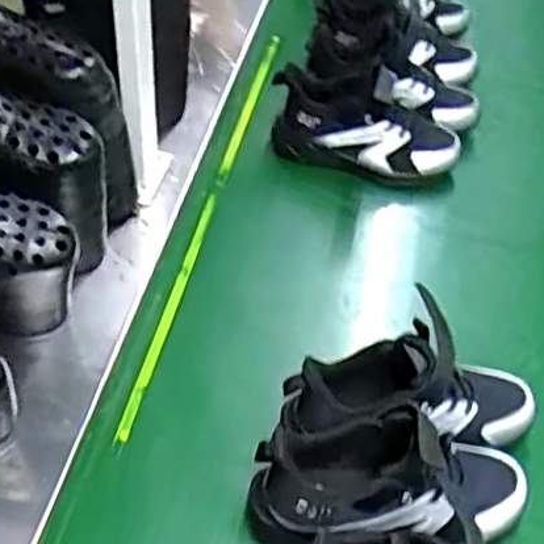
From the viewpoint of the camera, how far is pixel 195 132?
926mm

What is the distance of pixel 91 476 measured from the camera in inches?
25.31

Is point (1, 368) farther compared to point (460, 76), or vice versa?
point (460, 76)

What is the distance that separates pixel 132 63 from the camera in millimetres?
756

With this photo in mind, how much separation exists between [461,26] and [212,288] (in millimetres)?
562

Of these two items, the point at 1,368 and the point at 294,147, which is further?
the point at 294,147

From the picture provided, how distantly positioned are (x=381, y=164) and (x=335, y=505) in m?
0.47

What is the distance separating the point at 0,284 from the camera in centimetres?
59.9

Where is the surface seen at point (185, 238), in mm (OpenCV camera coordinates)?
(-93, -35, 844)

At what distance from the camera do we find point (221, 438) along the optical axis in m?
0.67

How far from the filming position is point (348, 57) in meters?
1.00

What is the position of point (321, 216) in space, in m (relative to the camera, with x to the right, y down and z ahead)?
(0.059, -0.065, 0.918)

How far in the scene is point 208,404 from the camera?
71.6 centimetres

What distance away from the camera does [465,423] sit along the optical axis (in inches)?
24.80

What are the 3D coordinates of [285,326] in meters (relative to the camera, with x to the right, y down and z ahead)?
(0.015, 0.057, 0.785)

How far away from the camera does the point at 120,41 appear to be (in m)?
0.74

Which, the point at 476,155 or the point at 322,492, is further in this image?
the point at 476,155

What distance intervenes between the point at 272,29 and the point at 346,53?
0.20 m

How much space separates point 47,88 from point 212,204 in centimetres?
25.2

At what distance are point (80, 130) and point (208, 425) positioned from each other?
27.6cm

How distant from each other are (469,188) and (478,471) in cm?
40.8

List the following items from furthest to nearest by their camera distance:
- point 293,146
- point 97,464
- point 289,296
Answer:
point 293,146
point 289,296
point 97,464

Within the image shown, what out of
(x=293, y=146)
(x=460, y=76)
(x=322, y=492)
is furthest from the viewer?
(x=460, y=76)
